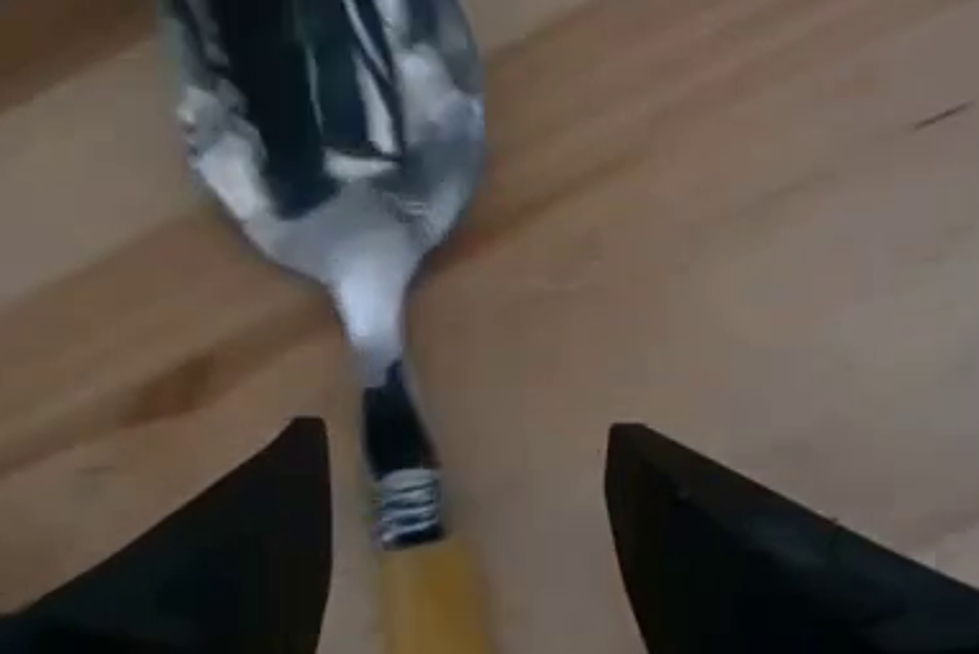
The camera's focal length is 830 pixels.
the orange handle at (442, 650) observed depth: 0.108 meters
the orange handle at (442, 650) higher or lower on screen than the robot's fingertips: lower
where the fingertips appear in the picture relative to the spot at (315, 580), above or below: above
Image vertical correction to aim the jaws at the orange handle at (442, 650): down
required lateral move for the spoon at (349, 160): left
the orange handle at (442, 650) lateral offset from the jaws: left by 0.006 meters
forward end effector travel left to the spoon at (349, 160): 0.005 meters
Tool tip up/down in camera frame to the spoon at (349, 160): up
